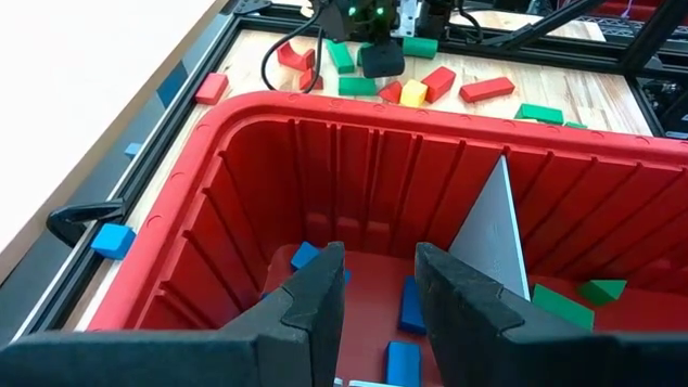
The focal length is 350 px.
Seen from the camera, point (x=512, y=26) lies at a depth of 71 cm.
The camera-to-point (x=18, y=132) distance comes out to 45 cm.
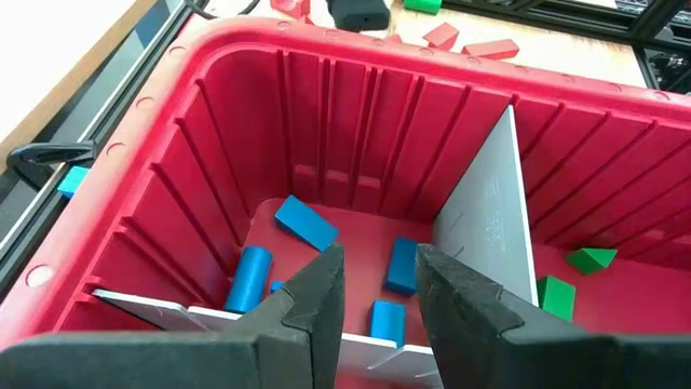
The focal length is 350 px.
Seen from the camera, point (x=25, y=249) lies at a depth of 33 cm.
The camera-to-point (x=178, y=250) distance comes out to 22 cm.
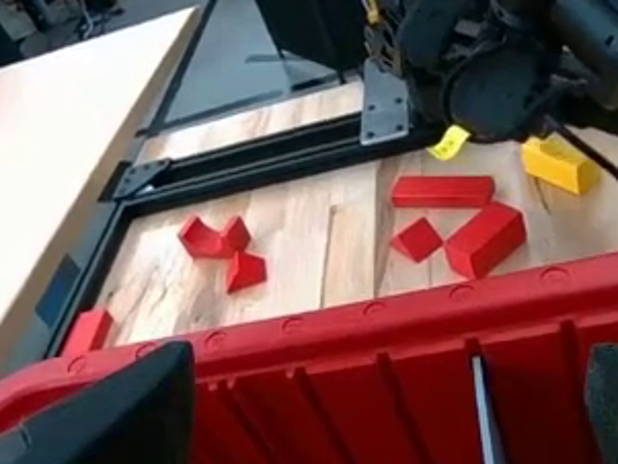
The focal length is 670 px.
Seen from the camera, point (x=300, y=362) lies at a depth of 25 cm.
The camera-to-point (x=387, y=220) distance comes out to 61 cm.
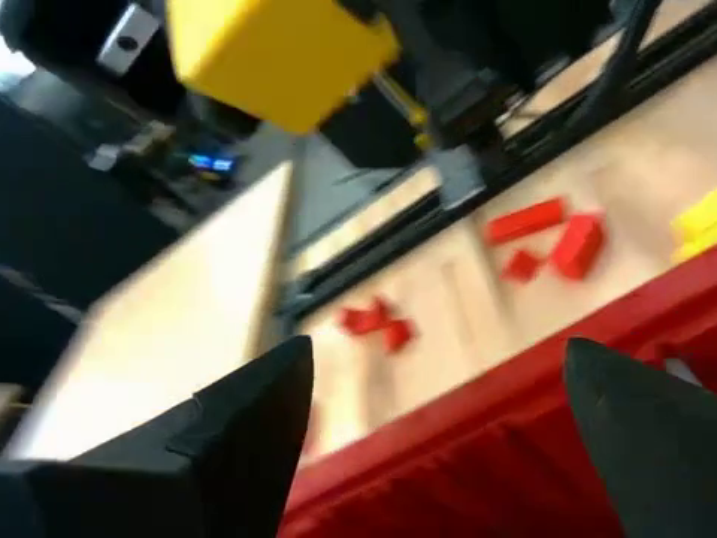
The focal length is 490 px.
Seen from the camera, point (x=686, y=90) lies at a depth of 51 cm.
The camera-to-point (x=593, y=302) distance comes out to 42 cm.
